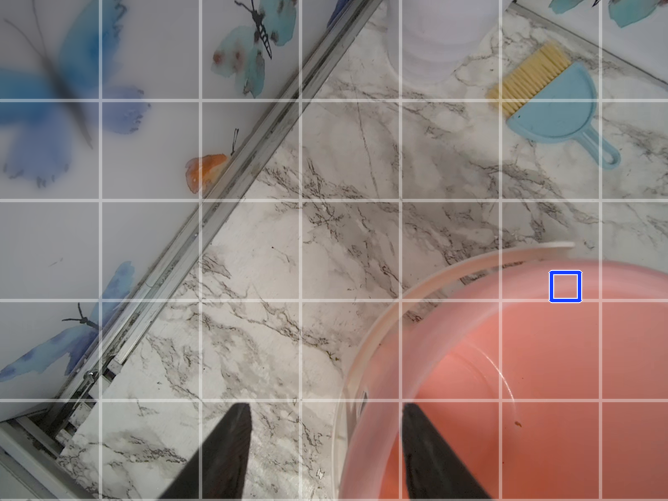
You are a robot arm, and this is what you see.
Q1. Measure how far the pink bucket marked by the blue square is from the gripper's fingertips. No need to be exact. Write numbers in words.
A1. twelve centimetres

